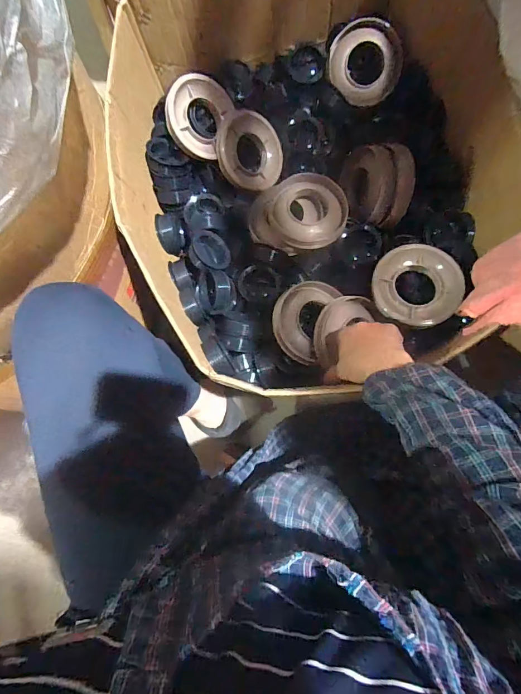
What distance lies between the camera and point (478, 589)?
267 mm

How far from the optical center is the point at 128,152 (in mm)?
563

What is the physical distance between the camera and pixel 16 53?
9.77 inches

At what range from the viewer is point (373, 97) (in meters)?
0.67

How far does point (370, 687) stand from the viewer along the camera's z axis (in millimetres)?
187

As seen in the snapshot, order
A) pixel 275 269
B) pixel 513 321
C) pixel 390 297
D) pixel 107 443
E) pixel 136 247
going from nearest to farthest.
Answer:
pixel 107 443
pixel 513 321
pixel 136 247
pixel 390 297
pixel 275 269

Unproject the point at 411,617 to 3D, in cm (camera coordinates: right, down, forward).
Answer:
(8.9, 16.0, 22.2)

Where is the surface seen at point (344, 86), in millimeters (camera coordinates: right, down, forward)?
(150, -466, 670)

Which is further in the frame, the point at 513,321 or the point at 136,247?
the point at 136,247

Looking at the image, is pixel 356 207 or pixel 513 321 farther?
pixel 356 207

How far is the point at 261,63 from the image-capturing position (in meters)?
0.70

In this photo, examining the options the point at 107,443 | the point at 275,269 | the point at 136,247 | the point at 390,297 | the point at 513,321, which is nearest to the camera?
the point at 107,443

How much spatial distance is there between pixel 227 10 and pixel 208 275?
0.44m

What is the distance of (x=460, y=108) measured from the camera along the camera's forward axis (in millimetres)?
592

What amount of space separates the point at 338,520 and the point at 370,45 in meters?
0.74

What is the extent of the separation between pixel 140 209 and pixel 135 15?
0.907 feet

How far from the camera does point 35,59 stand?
0.28 m

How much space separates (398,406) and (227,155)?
0.50 metres

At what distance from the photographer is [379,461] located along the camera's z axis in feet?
1.45

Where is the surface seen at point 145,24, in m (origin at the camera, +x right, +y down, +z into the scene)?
(-0.176, -0.492, 0.573)

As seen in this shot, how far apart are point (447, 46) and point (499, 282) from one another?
0.42 metres

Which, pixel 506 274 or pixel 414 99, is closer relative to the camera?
pixel 506 274

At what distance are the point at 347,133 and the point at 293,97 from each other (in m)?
0.12
